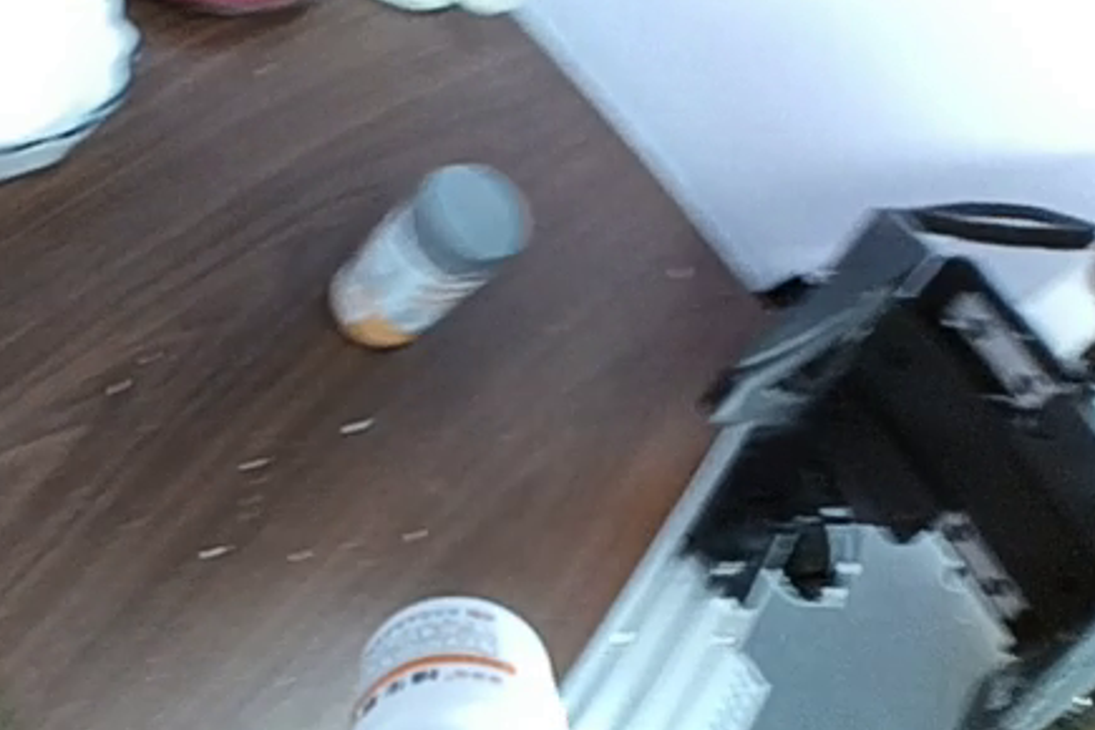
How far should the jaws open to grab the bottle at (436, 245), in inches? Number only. 2.1
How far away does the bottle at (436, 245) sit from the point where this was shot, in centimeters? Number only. 37.4
